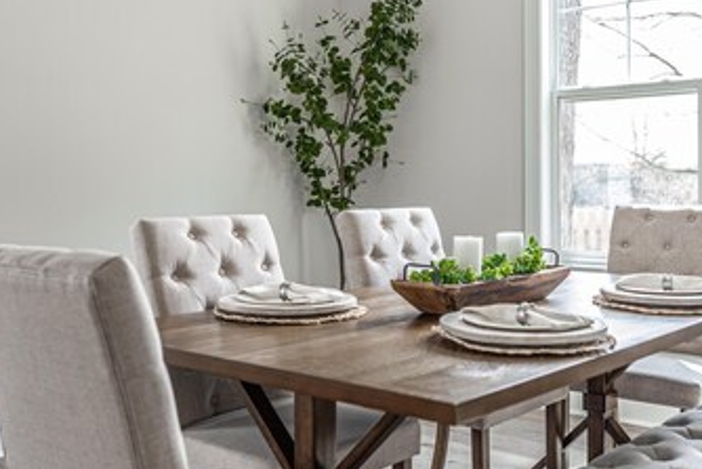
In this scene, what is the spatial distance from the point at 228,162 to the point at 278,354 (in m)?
2.94

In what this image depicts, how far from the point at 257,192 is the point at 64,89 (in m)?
1.21

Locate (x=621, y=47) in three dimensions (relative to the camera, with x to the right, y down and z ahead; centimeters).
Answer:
(125, -87, 393)

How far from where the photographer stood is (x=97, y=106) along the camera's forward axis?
3843 millimetres

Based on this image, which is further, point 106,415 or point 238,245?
point 238,245

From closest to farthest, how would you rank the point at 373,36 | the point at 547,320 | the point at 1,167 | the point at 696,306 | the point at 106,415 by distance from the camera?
the point at 106,415 → the point at 547,320 → the point at 696,306 → the point at 1,167 → the point at 373,36

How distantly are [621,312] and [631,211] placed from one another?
108 cm

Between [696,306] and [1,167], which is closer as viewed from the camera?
[696,306]

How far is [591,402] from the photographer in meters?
2.43

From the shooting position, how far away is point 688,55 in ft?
12.2

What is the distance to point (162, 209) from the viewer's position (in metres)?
4.14

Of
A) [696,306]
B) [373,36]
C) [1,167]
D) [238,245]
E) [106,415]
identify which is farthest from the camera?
[373,36]

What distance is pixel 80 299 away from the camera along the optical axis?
1183mm

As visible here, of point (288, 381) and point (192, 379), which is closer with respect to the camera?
point (288, 381)

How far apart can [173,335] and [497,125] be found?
278cm

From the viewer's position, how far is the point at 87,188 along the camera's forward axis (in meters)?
3.82

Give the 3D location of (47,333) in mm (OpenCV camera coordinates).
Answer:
(-432, 139, 1268)

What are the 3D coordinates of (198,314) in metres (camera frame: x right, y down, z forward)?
(-0.37, 0.19, 2.15)

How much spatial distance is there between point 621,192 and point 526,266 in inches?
77.5

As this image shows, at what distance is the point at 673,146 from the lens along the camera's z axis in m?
3.78

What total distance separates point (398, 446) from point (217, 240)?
30.1 inches

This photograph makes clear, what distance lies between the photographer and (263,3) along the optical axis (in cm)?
456

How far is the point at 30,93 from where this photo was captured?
3.61 m
